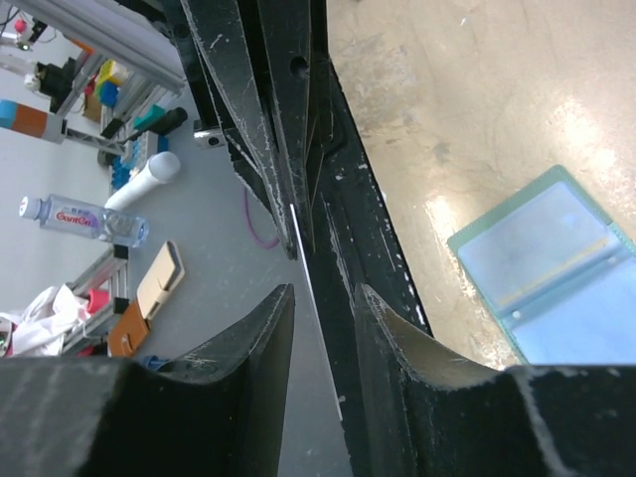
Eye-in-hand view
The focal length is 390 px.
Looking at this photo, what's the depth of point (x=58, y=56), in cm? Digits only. 136.5
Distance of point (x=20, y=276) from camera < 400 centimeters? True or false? True.
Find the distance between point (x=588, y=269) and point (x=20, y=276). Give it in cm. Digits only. 247.5
